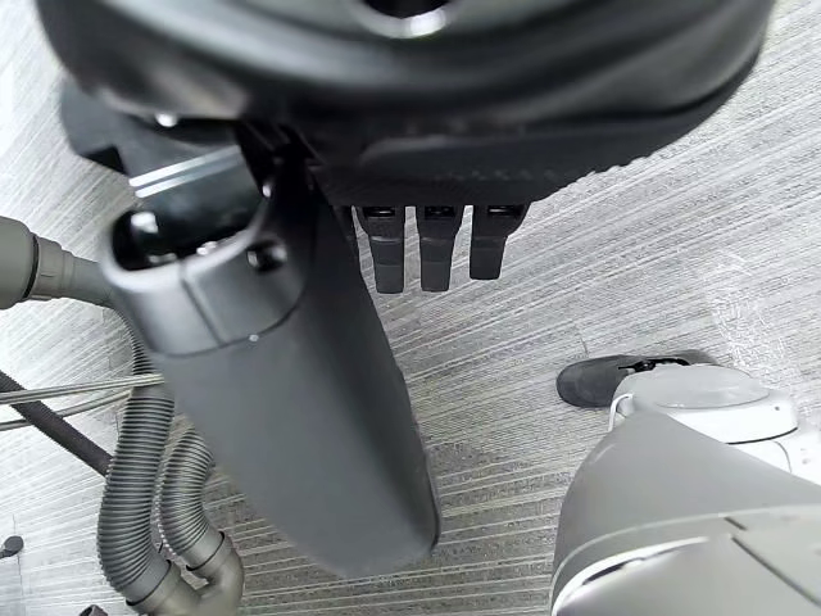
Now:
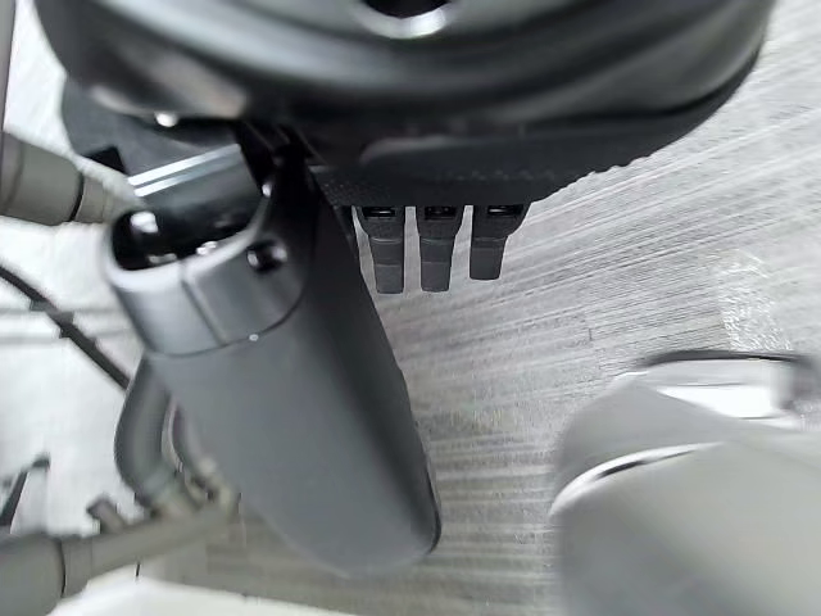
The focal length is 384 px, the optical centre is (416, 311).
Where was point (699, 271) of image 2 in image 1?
[685, 274]
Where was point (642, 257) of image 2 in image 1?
[626, 265]
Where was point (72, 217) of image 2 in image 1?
[27, 294]
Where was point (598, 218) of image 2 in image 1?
[579, 231]
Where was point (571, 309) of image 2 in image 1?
[562, 324]
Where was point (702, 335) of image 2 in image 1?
[696, 338]
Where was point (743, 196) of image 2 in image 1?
[717, 198]
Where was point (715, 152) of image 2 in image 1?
[684, 156]
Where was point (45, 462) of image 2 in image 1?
[17, 546]
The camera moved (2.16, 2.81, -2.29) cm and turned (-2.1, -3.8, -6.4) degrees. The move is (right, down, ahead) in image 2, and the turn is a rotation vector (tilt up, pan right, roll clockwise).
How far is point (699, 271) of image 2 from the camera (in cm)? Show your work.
Match in image 1: (685, 274)
Lens distortion: small
Without the rotation = (685, 274) rotated by (2.1, 3.8, 6.4) degrees = (729, 291)
Shift in x = 729 - 699 = 30 px
Pixels from centre = 729 - 416 = 313 px
Depth = (focal length * move right - pixels from centre * move ahead) / shift = (384 * 2.16 - 313 * (-2.29)) / 30 = (829.44 - (-716.77)) / 30 = 1546.21 / 30 = 51.5 cm
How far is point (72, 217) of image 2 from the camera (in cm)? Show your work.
Match in image 1: (27, 294)
Lens distortion: small
Without the rotation = (27, 294) rotated by (2.1, 3.8, 6.4) degrees = (79, 242)
Shift in y = 242 - 217 = 25 px
Pixels from centre = 242 - 311 = -69 px
Depth = (focal length * move down - pixels from centre * move ahead) / shift = (384 * 2.81 - (-69) * (-2.29)) / 25 = (1079.04 - 158.01) / 25 = 921.03 / 25 = 36.8 cm
